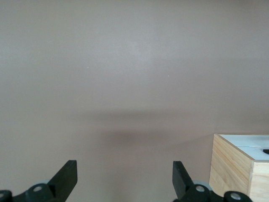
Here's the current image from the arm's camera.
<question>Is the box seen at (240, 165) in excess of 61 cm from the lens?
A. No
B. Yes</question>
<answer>A.</answer>
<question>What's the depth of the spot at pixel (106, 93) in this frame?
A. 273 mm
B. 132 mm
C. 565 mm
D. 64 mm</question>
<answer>C.</answer>
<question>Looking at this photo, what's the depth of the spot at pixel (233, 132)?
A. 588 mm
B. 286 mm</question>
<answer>A.</answer>
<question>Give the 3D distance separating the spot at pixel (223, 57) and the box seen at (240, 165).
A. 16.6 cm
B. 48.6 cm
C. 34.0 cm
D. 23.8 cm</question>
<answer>C.</answer>
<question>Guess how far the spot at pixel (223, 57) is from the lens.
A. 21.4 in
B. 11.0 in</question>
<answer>A.</answer>
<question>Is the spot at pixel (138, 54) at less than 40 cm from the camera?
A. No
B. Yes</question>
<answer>A.</answer>
